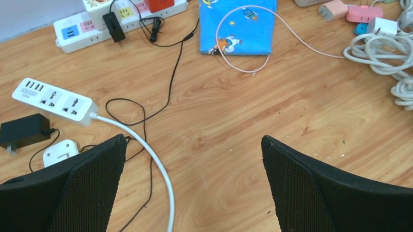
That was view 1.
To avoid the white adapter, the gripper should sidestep right.
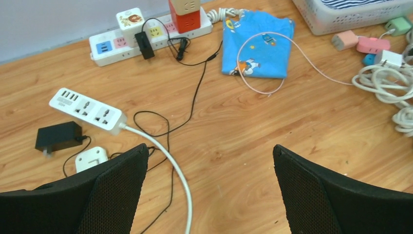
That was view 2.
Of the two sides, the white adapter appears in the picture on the left.
